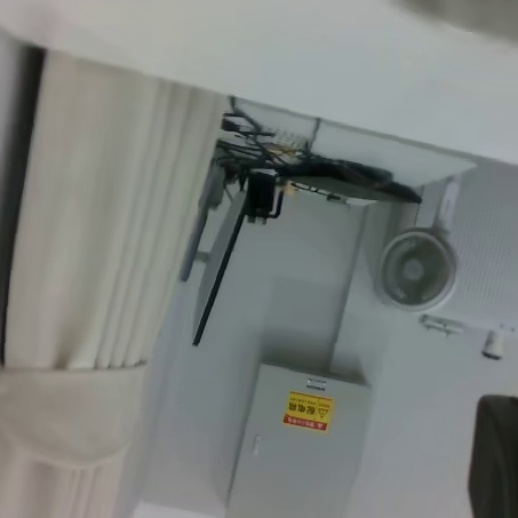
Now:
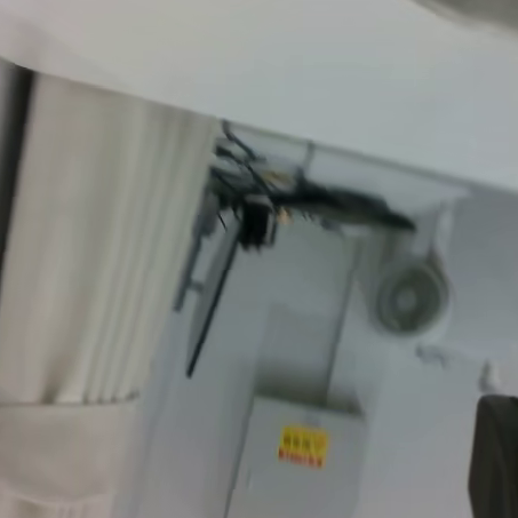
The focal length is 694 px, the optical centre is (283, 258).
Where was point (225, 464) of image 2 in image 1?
[232, 430]
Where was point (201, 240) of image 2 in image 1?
[208, 212]
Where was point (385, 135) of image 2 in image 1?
[387, 113]
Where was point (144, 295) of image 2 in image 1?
[152, 267]
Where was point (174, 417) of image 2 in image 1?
[181, 384]
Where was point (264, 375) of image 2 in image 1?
[270, 343]
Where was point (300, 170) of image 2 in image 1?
[307, 144]
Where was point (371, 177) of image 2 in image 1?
[376, 150]
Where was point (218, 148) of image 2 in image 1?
[226, 122]
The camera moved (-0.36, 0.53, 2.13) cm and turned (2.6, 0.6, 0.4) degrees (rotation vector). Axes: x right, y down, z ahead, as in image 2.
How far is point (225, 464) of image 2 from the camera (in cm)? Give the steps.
In image 1: (232, 430)
Lens distortion: small
Corrected for the turn = (232, 430) rotated by (-2.6, -0.6, -0.4) degrees = (225, 464)
Shift in x = 225 − 225 = 0 px, too small to triangulate
Depth ≈ 332.9 cm
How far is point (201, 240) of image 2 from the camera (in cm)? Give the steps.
In image 1: (208, 212)
Lens distortion: small
Corrected for the turn = (208, 212) rotated by (-2.6, -0.6, -0.4) degrees = (201, 244)
Shift in y = 244 − 240 = 4 px, too small to triangulate
Depth ≈ 227.8 cm
